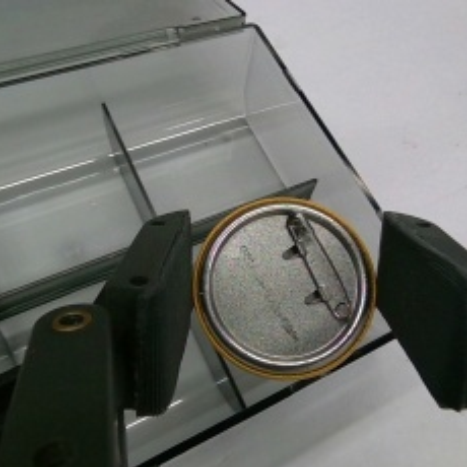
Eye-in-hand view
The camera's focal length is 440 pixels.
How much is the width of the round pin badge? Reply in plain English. About 0.040 meters.
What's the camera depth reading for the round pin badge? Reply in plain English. Approximately 0.098 meters.
